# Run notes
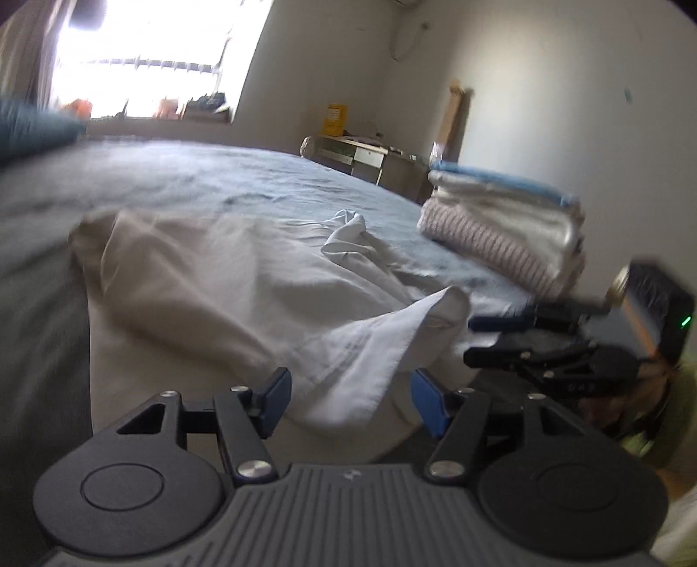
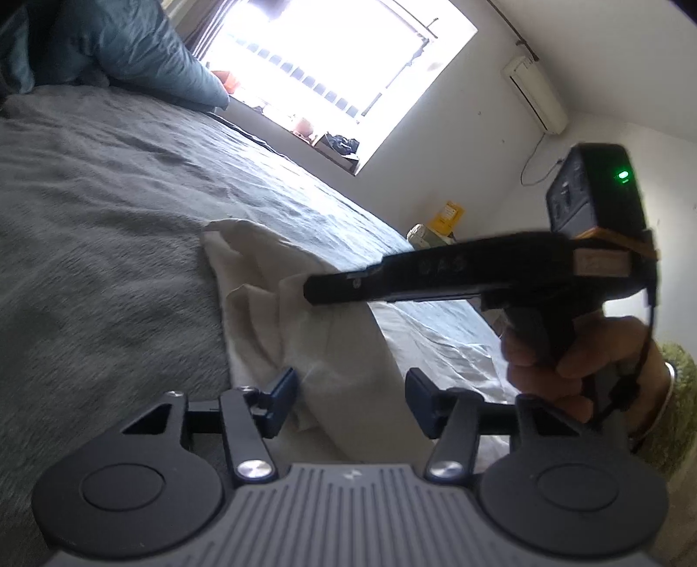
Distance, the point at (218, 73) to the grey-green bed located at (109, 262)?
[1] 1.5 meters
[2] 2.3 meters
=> 2
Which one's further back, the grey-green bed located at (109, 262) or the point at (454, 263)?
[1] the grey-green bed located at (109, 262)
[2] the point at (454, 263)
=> 1
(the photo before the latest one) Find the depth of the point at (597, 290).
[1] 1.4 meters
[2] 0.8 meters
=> 1
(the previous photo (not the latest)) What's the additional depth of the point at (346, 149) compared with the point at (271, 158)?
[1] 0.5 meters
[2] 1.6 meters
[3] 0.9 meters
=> 3
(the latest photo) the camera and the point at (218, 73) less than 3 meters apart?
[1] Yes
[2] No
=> 1
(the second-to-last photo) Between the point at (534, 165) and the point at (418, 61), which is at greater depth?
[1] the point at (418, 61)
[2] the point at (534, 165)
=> 1
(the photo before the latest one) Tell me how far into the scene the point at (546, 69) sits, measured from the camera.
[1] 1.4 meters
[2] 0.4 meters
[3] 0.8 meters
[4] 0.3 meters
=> 1
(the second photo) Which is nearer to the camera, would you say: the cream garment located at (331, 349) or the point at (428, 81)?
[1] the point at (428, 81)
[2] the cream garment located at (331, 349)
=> 2
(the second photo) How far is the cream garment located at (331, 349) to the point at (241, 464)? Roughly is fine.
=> 0.1 meters
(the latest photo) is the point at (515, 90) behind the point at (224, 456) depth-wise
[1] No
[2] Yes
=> 2
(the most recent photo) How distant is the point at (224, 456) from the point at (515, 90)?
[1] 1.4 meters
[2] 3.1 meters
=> 2
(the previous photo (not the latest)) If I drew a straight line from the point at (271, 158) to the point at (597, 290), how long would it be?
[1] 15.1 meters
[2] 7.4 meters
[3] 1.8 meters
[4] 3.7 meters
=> 3
